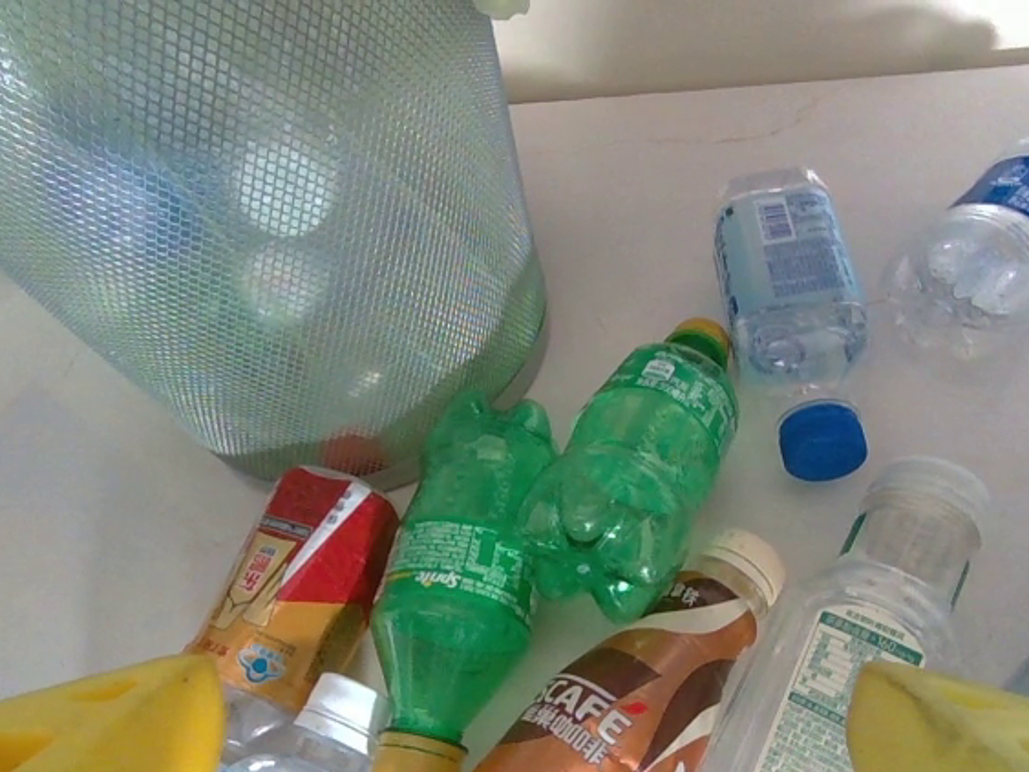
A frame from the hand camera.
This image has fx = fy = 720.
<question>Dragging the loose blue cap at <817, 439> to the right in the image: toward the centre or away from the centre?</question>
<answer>away from the centre</answer>
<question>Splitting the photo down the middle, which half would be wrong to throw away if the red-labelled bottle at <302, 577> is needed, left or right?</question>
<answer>left</answer>
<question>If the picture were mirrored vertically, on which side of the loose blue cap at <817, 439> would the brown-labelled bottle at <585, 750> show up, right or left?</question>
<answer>left</answer>
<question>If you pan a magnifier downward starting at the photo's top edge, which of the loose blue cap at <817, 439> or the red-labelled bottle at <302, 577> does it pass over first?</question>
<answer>the loose blue cap</answer>
